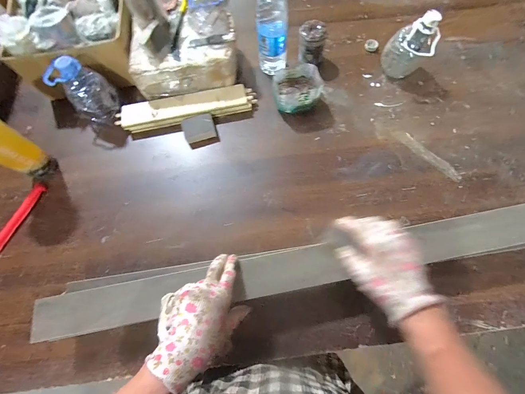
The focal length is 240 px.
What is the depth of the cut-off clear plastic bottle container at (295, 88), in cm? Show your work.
Edges: (272, 85), (323, 85)
Real span ≈ 11.8 cm
Span in pixels = 323 - 272 = 51 px
Depth = focal length * real span / span in pixels = 240 * 11.8 / 51 = 55.5 cm
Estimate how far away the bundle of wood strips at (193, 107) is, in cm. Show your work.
Edges: (118, 121), (254, 96)
Real span ≈ 33.0 cm
Span in pixels = sqrt((254 - 118)^2 + (121 - 96)^2) = 138 px
Depth = focal length * real span / span in pixels = 240 * 33.0 / 138 = 57.4 cm
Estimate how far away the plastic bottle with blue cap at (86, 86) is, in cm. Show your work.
Edges: (49, 64), (118, 113)
Real span ≈ 18.2 cm
Span in pixels = sqrt((118 - 49)^2 + (113 - 64)^2) = 85 px
Depth = focal length * real span / span in pixels = 240 * 18.2 / 85 = 51.4 cm
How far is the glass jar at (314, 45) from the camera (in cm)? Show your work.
Edges: (316, 19), (306, 63)
Real span ≈ 10.9 cm
Span in pixels = sqrt((316 - 306)^2 + (63 - 19)^2) = 45 px
Depth = focal length * real span / span in pixels = 240 * 10.9 / 45 = 58.1 cm
